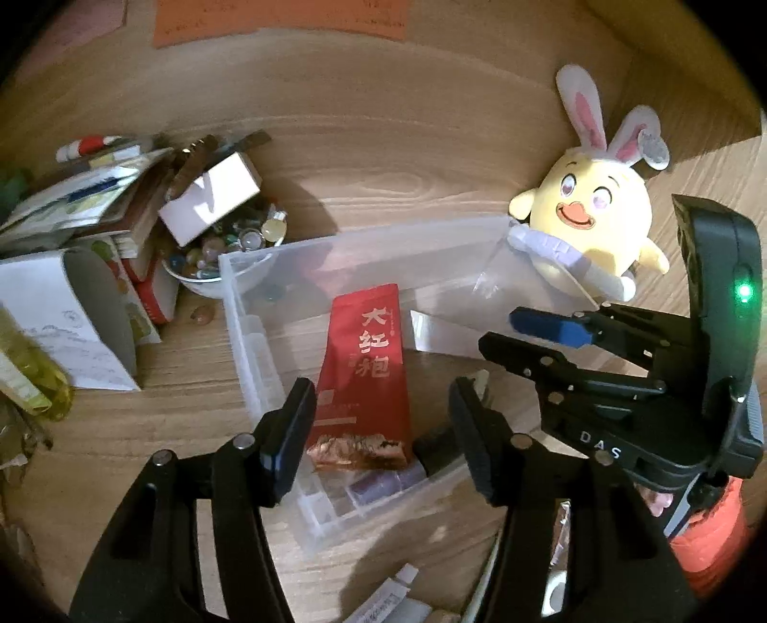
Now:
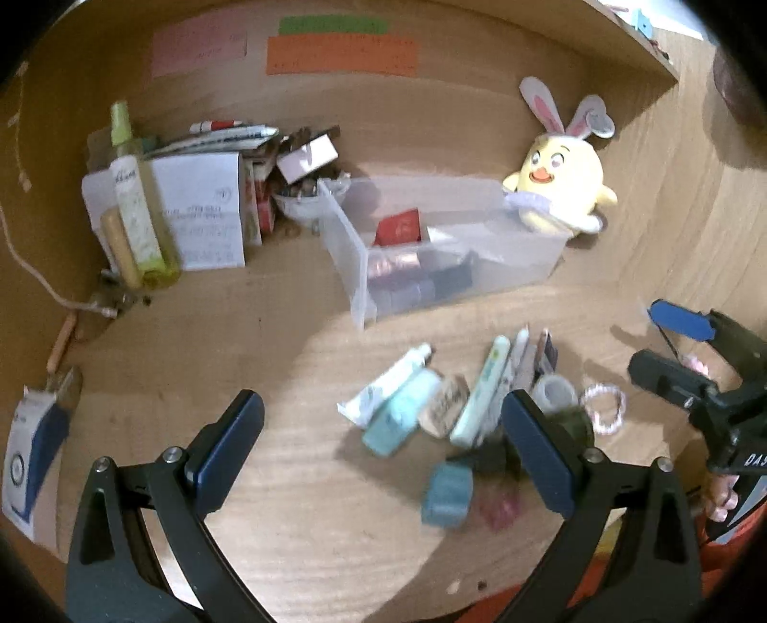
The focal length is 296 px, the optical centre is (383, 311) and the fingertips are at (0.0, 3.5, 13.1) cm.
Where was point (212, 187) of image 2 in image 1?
[56, 307]
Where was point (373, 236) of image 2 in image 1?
[324, 340]
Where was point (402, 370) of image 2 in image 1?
[382, 610]
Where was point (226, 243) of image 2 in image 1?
[107, 367]
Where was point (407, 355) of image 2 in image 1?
[385, 587]
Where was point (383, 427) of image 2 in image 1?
out of view
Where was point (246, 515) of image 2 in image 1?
out of view
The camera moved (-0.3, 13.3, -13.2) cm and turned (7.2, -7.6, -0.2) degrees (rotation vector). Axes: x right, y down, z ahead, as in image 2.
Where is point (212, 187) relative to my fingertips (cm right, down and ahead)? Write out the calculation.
Same point in image 1: (56, 307)
Lens distortion: too large to triangulate
Depth ≈ 24.1 cm
Right of the camera ≈ -17.1 cm
Down from the camera ≈ -12.4 cm
From the fingertips = (right, down, depth) − fingertips = (-17.1, -12.4, 24.1) − (0.0, 3.5, 13.1) = (-17.1, -15.9, 11.0) cm
Between the fingers? no
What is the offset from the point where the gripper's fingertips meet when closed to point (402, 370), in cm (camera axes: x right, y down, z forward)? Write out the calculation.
Same point in image 1: (382, 610)
Lens distortion: too large to triangulate
Depth ≈ 21.0 cm
Right of the camera = (x − centre x) × depth / focal length = (402 − 383) × 21.0 / 296 = 1.3 cm
Down from the camera = (y − centre y) × depth / focal length = (370 − 311) × 21.0 / 296 = 4.2 cm
From the fingertips = (right, down, depth) − fingertips = (1.3, 4.2, 21.0) − (0.0, 3.5, 13.1) = (1.3, 0.7, 7.9) cm
Between the fingers? no
